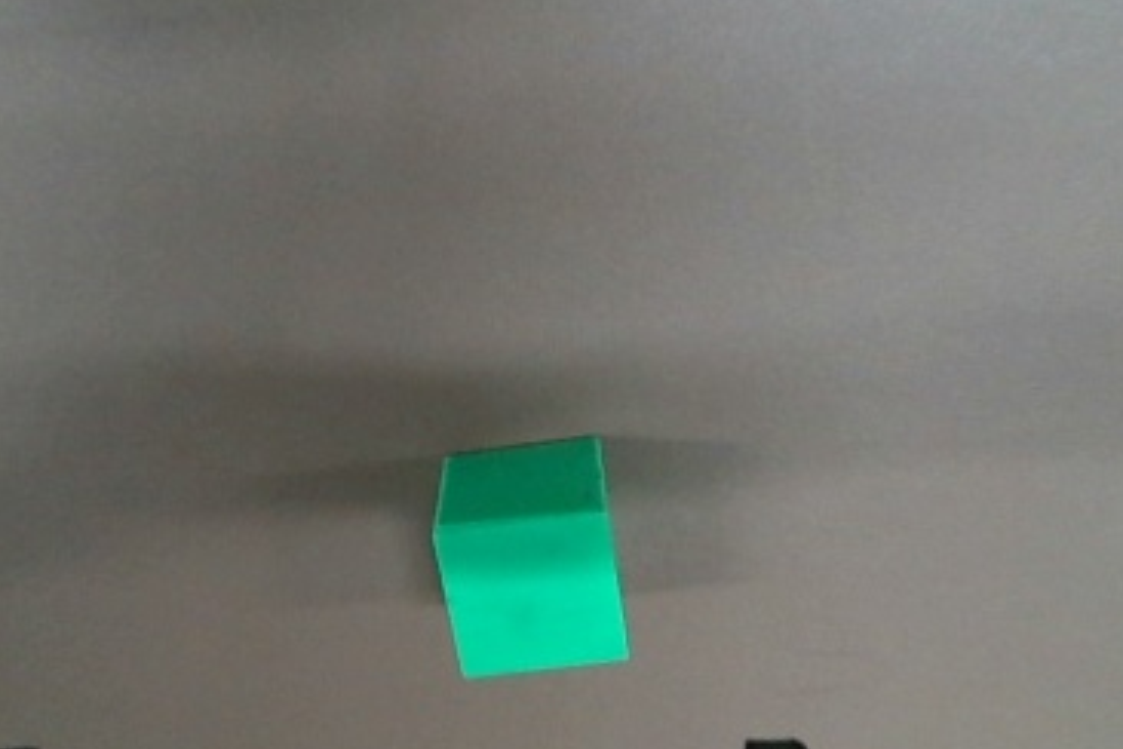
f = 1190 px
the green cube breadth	3.5 cm
